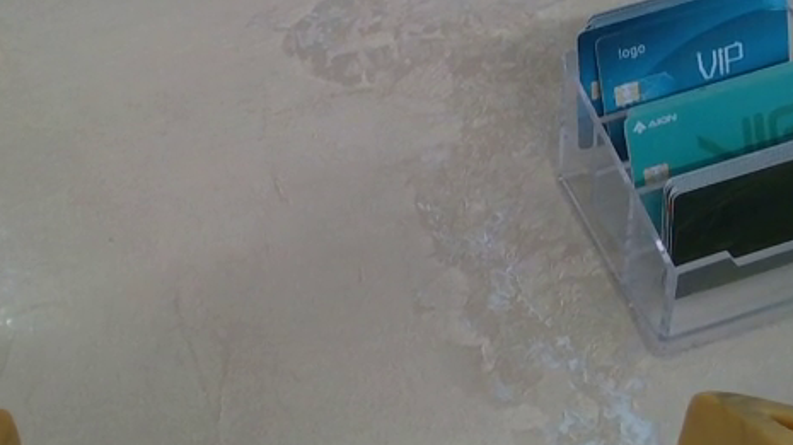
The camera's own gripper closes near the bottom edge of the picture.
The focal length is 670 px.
In this wrist-cam shot, is the blue credit card @ (x=694, y=53) on the left or the right side of the fingers?

For the blue credit card @ (x=694, y=53), it's right.

